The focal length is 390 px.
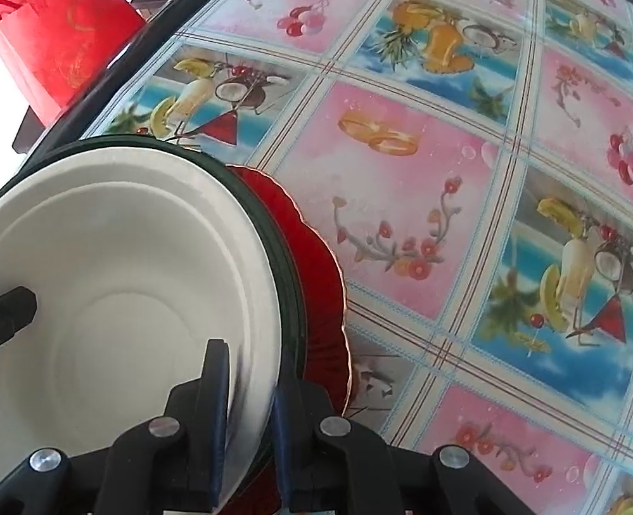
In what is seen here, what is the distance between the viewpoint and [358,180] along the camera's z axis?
22.8 cm

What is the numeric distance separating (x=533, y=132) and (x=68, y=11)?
0.580 meters

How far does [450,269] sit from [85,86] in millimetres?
319

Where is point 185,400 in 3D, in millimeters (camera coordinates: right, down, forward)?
(-31, 35, 86)

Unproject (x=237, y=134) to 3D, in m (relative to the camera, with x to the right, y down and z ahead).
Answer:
(-0.051, -0.081, 0.245)

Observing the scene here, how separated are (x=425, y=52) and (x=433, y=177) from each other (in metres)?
0.117

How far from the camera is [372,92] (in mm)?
251

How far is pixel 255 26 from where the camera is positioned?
0.940 ft

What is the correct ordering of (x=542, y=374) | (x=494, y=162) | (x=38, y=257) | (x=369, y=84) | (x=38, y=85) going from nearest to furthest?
(x=38, y=257) → (x=542, y=374) → (x=494, y=162) → (x=369, y=84) → (x=38, y=85)

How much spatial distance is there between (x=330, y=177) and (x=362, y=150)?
28mm

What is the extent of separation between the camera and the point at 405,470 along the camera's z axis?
0.234 feet

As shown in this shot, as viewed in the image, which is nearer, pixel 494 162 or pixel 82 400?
pixel 82 400

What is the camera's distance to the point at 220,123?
0.817ft

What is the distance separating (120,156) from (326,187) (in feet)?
0.419

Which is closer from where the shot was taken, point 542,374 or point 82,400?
point 82,400

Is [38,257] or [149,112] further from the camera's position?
[149,112]

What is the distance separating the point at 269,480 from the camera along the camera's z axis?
13.1 cm

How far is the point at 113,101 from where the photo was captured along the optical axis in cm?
26.5

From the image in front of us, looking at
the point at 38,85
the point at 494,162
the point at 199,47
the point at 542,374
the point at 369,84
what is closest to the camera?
the point at 542,374

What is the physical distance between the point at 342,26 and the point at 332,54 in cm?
3.8

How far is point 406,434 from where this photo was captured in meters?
0.179

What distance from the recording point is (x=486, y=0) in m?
0.294

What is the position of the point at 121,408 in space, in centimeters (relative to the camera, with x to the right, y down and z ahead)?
(-8.3, 6.8, 14.7)
